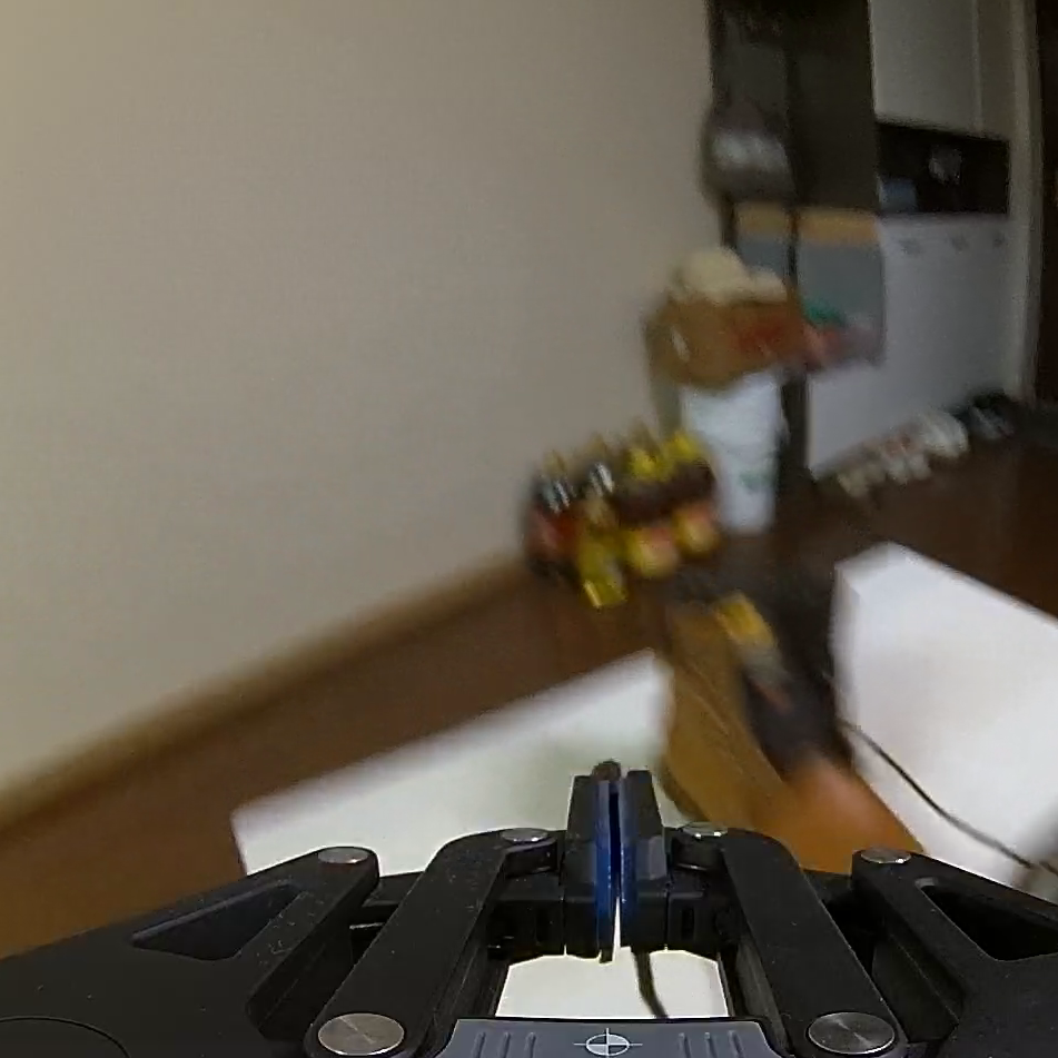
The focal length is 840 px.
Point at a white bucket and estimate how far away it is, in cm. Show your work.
Location: (735, 422)
Endpoints: (728, 388), (757, 532)
Apparent span = sqrt((757 - 728)^2 + (532 - 388)^2) = 147 px
Actual span: about 43.5 cm
Depth = focal length * actual span / apparent span = 840 * 43.5 / 147 = 248.6 cm
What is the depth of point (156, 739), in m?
1.772
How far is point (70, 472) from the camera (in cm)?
148.3
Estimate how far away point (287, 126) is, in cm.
152.1
